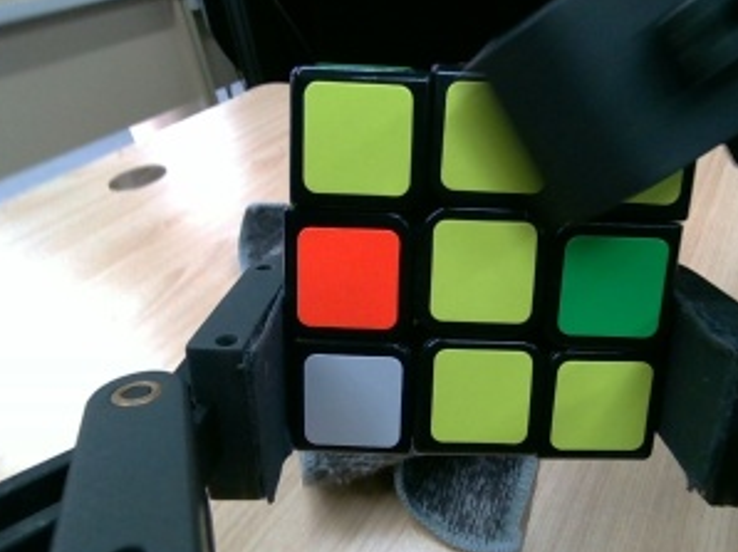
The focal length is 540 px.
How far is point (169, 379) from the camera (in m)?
0.07
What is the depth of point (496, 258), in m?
0.08
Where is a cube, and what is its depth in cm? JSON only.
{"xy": [484, 271], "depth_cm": 8.0}
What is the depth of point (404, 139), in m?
0.08
